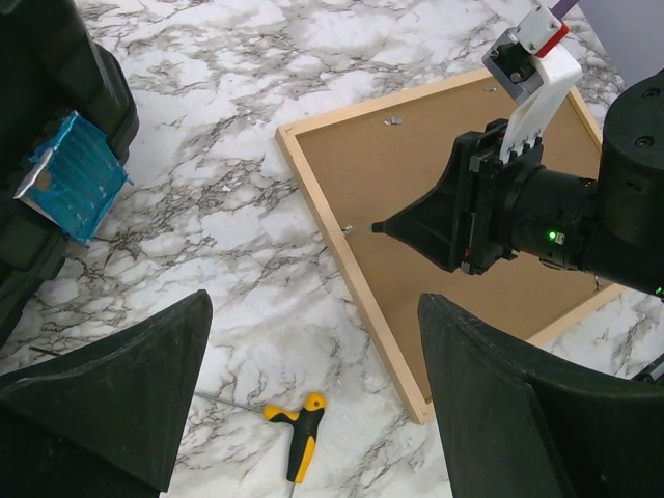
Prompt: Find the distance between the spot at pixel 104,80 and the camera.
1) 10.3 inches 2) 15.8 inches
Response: 1)

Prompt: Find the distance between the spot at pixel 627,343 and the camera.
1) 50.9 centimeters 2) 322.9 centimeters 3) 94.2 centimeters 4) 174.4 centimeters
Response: 1)

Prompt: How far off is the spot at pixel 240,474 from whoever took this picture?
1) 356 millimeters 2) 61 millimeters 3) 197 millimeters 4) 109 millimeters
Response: 1)

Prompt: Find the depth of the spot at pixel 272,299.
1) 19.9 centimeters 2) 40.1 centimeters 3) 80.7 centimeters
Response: 2)

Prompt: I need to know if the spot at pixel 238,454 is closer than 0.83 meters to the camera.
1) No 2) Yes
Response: 2)

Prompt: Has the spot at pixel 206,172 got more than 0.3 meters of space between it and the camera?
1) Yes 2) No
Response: 1)

